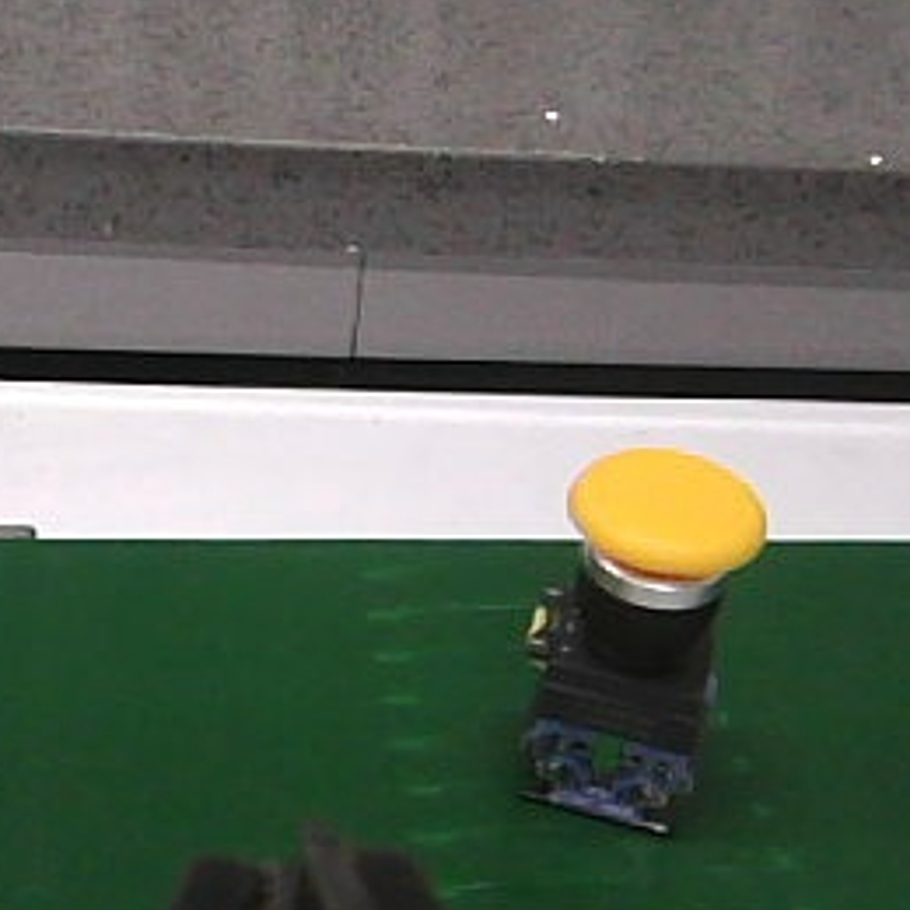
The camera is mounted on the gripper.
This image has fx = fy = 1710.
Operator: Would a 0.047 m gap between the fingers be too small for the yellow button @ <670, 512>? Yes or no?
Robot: no
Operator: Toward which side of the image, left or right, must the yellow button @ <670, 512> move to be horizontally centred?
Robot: left
